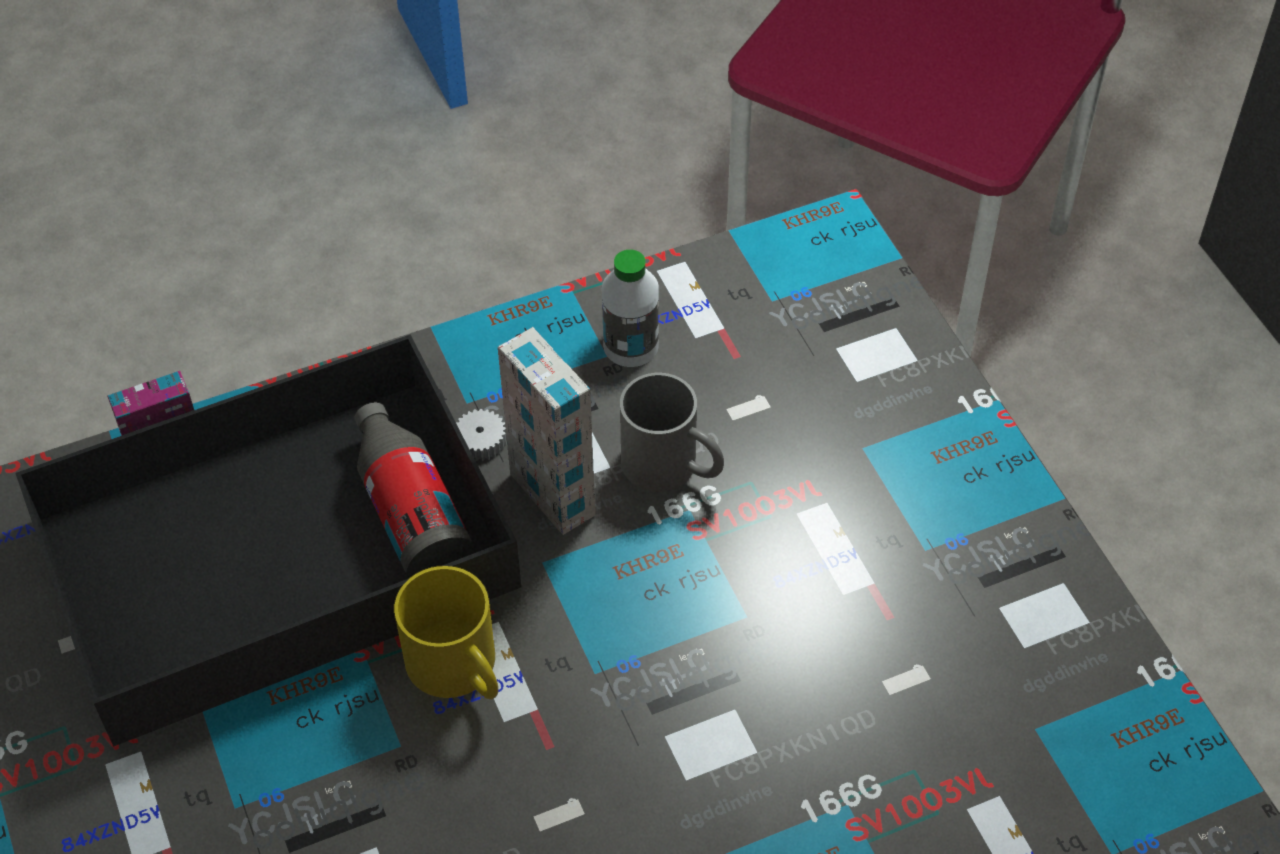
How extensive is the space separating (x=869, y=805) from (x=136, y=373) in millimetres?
1696

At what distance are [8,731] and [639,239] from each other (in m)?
1.652

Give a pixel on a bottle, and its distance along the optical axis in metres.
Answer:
(408, 494), 1.792 metres

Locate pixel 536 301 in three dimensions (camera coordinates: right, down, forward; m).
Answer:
(-0.104, -0.126, 2.017)

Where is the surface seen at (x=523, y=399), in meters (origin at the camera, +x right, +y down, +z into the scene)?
(-0.102, -0.024, 1.747)

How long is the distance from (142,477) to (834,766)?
0.697 metres

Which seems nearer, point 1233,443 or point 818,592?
point 818,592

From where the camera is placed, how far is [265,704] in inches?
68.55

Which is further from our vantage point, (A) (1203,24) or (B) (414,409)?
(A) (1203,24)

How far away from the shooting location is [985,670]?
1.757 meters

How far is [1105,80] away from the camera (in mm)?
3394

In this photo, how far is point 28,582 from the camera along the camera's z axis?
181.9 centimetres

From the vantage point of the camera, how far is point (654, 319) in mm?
1927

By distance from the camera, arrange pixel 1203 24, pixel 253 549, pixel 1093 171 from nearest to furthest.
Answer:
pixel 253 549 → pixel 1093 171 → pixel 1203 24

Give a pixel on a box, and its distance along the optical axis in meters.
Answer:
[548, 429], 1.731 meters

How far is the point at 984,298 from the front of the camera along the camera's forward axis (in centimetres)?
310.3

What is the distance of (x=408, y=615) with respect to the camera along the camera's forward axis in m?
1.741

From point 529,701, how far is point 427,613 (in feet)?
0.396

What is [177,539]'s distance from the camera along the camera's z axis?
184.2cm
